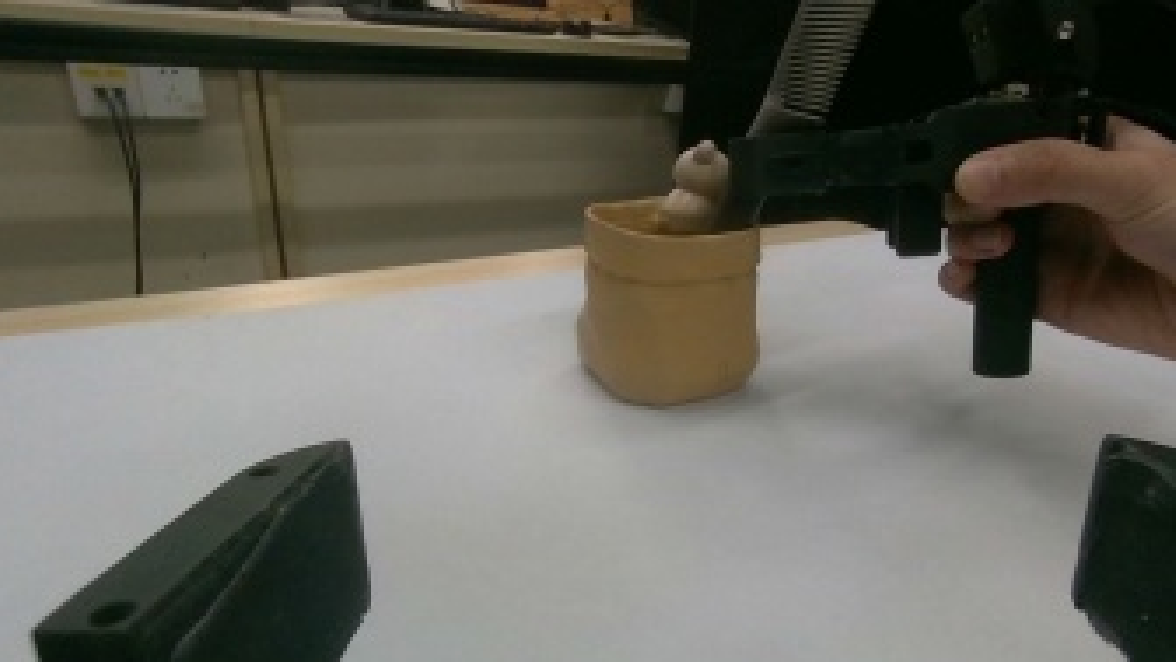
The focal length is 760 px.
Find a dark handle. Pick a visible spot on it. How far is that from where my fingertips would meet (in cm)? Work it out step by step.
Where the fingertips would meet: at (710, 471), depth ~ 11.4 cm
Dark handle: at (1006, 288), depth ~ 30.9 cm
Forward = object depth - fingertip depth = 30.9 - 11.4 = 19.5 cm
Right of the fingertips ~ 13.7 cm
Down from the fingertips ~ -6.1 cm
Total distance = sqrt(forward**2 + right**2 + down**2) = sqrt(19.5**2 + 13.7**2 + (-6.1)**2) = 24.6 cm
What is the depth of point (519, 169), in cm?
163.6
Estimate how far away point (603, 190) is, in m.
1.78
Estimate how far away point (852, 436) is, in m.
0.33
